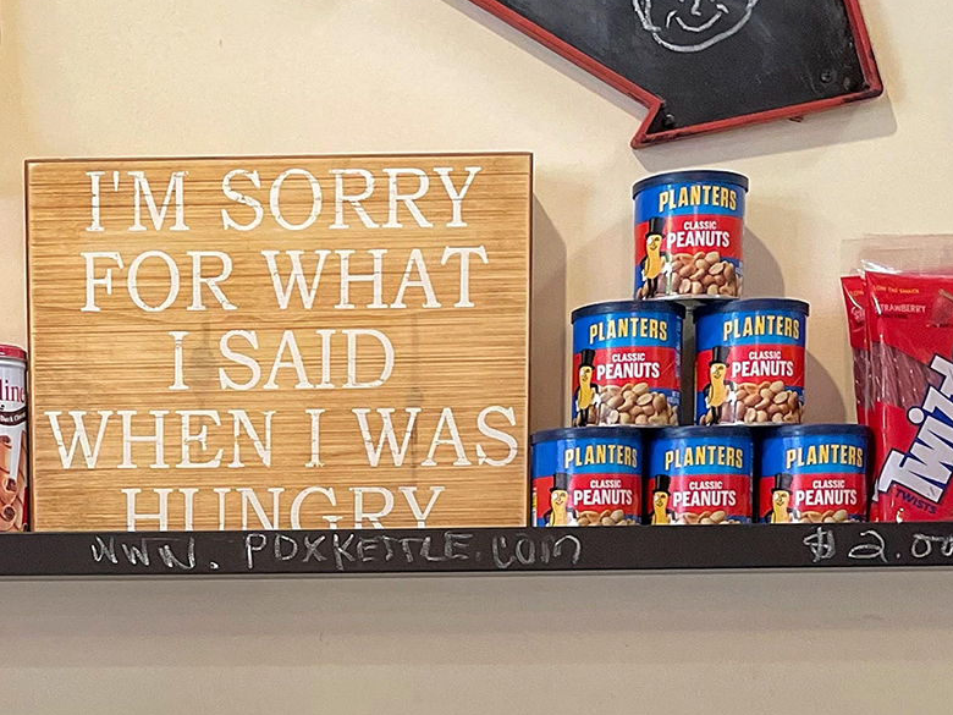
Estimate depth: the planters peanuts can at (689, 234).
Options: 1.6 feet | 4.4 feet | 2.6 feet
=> 4.4 feet
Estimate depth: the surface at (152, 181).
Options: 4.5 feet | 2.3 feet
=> 4.5 feet
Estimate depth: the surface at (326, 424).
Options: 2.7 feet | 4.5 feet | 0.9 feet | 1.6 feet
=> 4.5 feet
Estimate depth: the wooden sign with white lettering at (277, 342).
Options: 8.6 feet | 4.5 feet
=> 4.5 feet
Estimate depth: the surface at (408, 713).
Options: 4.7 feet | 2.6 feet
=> 4.7 feet
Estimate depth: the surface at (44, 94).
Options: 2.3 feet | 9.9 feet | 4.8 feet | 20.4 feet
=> 4.8 feet
